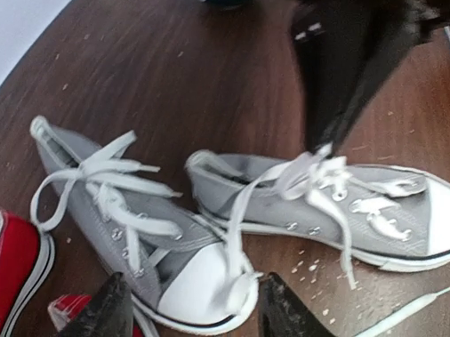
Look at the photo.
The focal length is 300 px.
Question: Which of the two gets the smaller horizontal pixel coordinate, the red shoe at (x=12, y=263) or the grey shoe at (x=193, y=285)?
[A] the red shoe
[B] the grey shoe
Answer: [A]

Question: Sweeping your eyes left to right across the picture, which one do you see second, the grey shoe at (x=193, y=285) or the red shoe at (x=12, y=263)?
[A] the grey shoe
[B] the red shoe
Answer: [A]

